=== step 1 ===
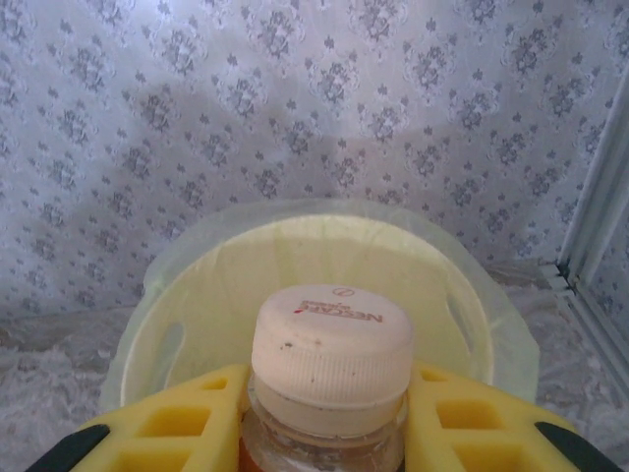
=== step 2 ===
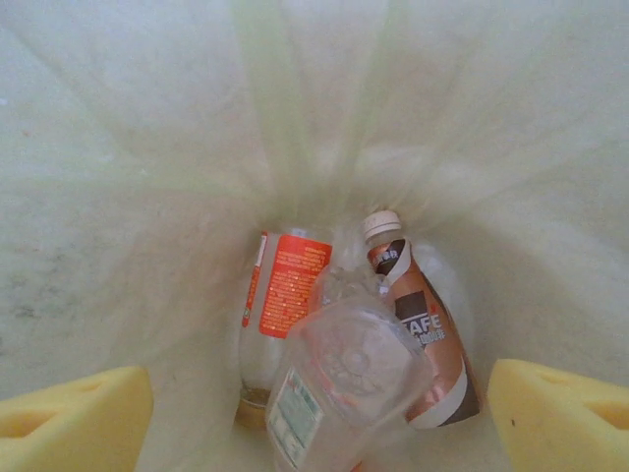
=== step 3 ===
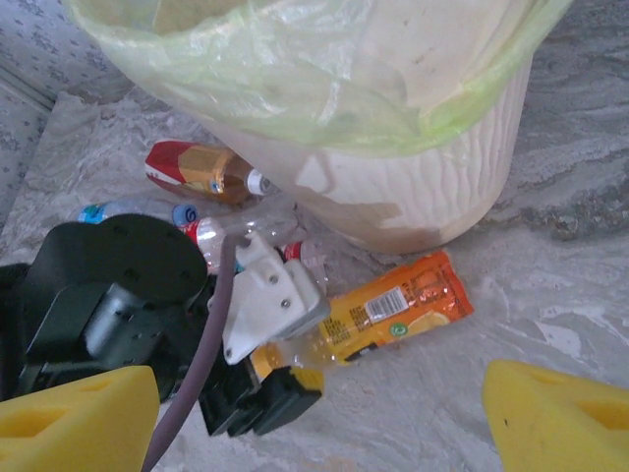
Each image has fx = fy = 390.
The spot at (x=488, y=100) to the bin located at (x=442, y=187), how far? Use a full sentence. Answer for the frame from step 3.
The actual distance between the spot at (x=488, y=100) and the bin located at (x=442, y=187) is close to 3.5 inches.

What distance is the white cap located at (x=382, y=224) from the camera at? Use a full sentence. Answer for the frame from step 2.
Relative to the camera, the white cap located at (x=382, y=224) sits at a depth of 12.3 inches.

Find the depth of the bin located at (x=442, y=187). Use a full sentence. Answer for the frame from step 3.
Looking through the camera, the bin located at (x=442, y=187) is about 10.5 inches away.

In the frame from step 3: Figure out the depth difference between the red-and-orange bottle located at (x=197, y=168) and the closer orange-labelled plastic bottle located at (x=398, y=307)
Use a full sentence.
Subtracting the depth of the orange-labelled plastic bottle located at (x=398, y=307) from that of the red-and-orange bottle located at (x=197, y=168) gives 6.1 inches.

